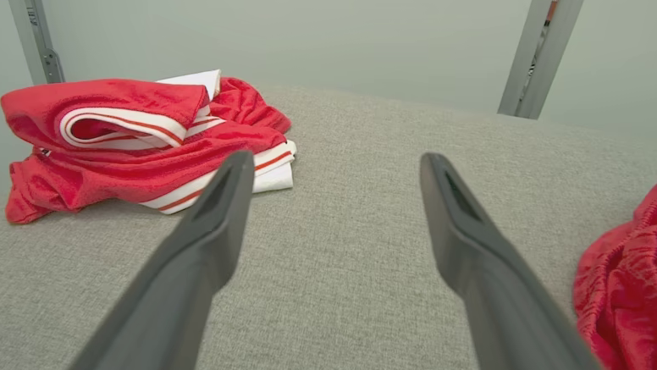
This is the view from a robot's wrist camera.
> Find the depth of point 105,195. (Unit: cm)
28.2
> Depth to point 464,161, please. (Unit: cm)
36.8
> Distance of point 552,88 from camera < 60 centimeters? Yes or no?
no
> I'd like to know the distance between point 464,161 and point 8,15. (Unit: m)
0.701
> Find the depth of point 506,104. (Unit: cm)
75.8
